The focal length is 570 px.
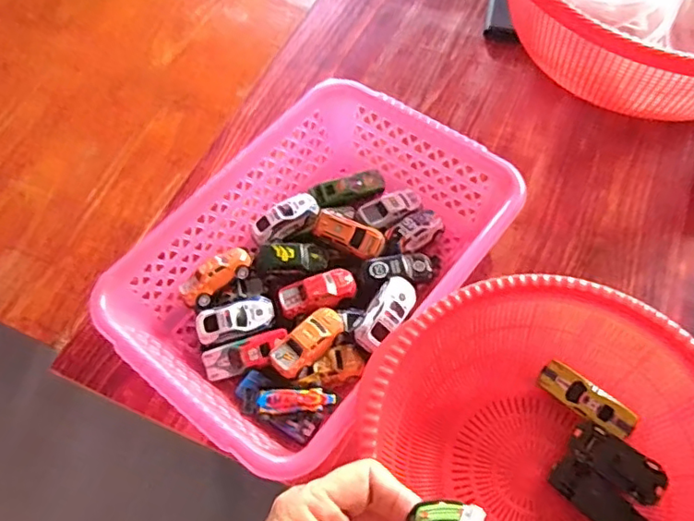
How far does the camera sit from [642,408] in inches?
16.09

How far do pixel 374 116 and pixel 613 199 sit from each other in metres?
0.238

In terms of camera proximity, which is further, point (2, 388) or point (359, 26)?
point (2, 388)

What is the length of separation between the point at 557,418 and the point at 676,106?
34.9 centimetres

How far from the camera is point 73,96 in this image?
0.638 metres

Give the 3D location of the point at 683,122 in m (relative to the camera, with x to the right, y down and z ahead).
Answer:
(0.339, -0.139, 0.573)

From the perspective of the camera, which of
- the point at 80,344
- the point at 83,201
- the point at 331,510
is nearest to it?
the point at 331,510

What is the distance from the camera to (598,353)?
1.389 feet

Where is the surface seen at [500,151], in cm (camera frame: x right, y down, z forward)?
(15.5, -11.0, 57.2)

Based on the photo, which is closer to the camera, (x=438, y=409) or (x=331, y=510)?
(x=331, y=510)

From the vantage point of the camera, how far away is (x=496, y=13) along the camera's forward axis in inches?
25.88

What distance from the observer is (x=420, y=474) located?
1.324ft

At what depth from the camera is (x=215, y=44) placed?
0.679 m

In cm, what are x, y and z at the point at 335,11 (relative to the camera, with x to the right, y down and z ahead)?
(-1.4, -30.6, 69.9)

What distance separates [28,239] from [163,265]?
7.07 inches

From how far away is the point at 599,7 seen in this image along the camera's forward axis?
0.521 metres

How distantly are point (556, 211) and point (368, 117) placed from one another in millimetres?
195

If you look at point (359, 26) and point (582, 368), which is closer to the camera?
point (582, 368)

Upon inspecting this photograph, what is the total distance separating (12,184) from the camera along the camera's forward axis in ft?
1.935

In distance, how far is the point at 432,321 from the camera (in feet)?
1.278

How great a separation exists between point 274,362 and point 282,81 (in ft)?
1.137

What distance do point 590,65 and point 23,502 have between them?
102.4 centimetres

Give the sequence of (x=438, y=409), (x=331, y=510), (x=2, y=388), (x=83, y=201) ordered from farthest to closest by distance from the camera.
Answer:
(x=2, y=388)
(x=83, y=201)
(x=438, y=409)
(x=331, y=510)
